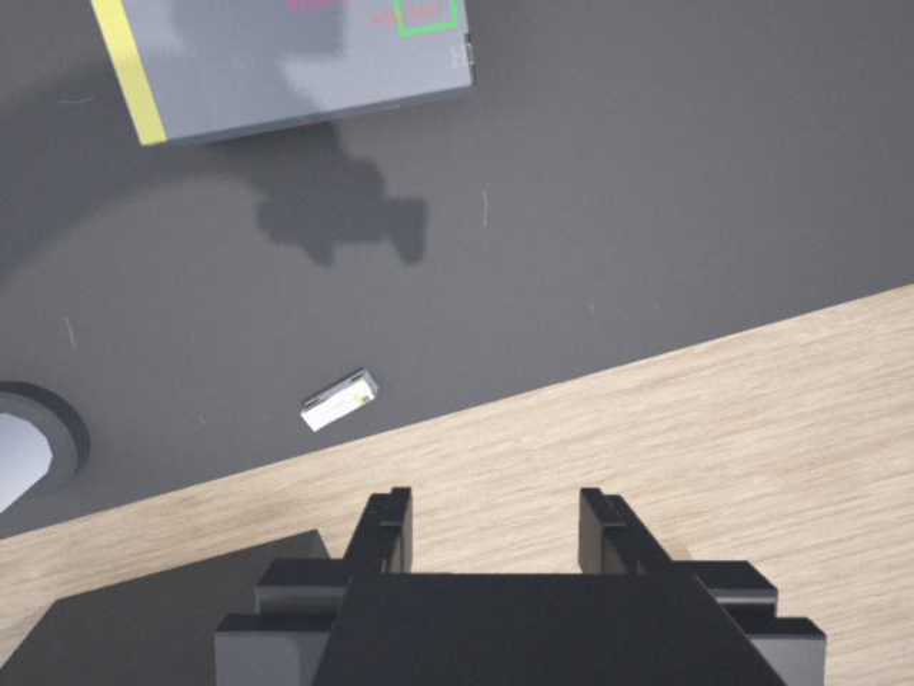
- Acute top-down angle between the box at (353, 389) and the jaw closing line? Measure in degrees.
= 30
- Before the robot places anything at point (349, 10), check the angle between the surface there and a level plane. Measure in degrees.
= 0
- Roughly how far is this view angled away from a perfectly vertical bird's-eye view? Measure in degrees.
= 20
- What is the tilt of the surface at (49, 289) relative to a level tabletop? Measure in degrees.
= 0
